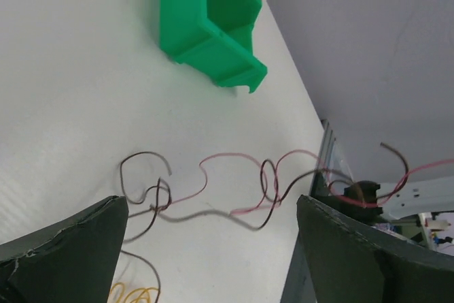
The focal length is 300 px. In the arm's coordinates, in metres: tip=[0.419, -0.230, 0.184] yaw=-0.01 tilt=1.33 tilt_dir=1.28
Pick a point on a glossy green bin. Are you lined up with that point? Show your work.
Glossy green bin: pixel (206, 26)
Spot straight below the gripper: (68, 226)
Error right in the picture: about 0.074 m
Error up in the picture: about 0.212 m
Picture right, in the arm's axes = (cos(yaw), sin(yaw)) = (cos(-0.01), sin(-0.01)) = (1.000, -0.010)
Picture up, in the arm's axes = (-sin(yaw), cos(yaw)) = (0.010, 1.000)
Move = error right * picture right + error up * picture up = 0.074 * (1.000, -0.010) + 0.212 * (0.010, 1.000) = (0.076, 0.211) m
Target = tip + move = (0.419, -0.230) + (0.076, 0.211) = (0.495, -0.019) m
Length of the move = sqrt(0.076^2 + 0.211^2) = 0.224 m
Lined up (within 0.02 m)? 0.224 >= 0.02, so no
